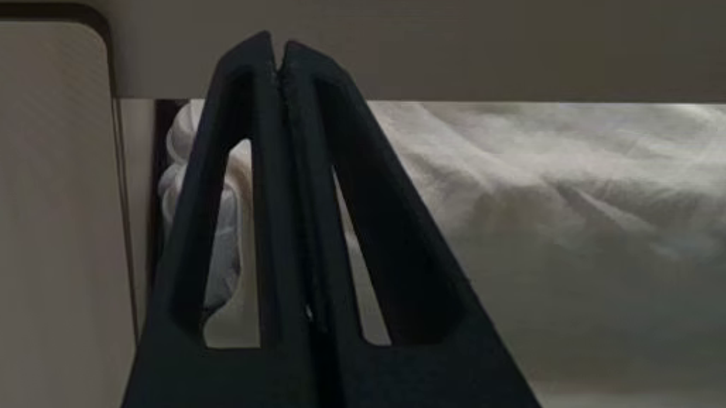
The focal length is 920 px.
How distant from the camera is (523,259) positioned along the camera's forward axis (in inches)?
33.20

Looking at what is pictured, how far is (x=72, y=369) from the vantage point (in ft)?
2.344

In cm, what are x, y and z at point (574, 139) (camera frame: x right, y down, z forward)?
(17.8, -5.9, 85.0)

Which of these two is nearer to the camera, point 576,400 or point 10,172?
point 10,172

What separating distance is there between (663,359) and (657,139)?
198 millimetres

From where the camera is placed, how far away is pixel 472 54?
1.690ft

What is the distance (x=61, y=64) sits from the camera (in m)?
0.474

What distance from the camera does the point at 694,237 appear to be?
84.6cm

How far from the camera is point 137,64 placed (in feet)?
1.624

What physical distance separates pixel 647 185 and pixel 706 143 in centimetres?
7.2

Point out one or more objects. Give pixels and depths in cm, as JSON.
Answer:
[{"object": "white cloth", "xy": [706, 266], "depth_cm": 85.9}]

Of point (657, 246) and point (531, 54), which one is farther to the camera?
point (657, 246)

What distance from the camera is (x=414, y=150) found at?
0.807 m

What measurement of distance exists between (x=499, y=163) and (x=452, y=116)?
5.7 cm

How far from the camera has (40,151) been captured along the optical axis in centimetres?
52.4

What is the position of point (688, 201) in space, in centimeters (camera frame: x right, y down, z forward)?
(26.7, -0.5, 83.9)

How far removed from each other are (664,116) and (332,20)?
0.475m

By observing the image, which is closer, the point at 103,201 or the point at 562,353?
the point at 103,201
